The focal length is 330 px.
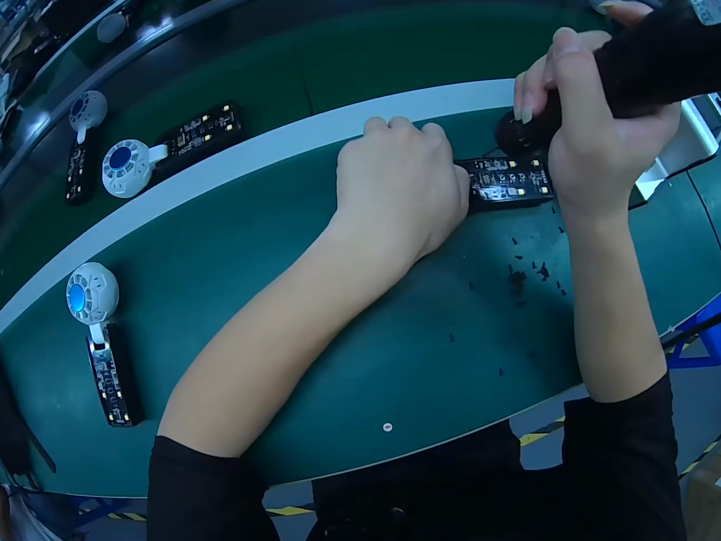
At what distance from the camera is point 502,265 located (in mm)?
277

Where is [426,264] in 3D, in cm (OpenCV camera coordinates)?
(5.7, -0.5, 28.1)

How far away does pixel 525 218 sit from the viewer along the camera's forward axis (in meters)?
0.280

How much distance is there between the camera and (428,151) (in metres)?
0.205

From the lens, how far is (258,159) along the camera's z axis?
301 mm

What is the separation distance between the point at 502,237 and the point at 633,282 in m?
0.134

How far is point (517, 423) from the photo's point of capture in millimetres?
884

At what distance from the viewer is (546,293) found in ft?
0.891

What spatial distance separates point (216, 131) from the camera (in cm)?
29.3

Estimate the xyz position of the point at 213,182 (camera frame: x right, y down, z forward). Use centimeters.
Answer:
(-14.8, -8.9, 29.8)

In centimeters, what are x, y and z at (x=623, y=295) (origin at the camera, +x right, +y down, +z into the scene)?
(17.2, 1.3, 16.5)

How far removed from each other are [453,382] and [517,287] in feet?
0.342

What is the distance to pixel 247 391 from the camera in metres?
0.199

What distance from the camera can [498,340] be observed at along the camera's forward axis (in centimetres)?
27.2
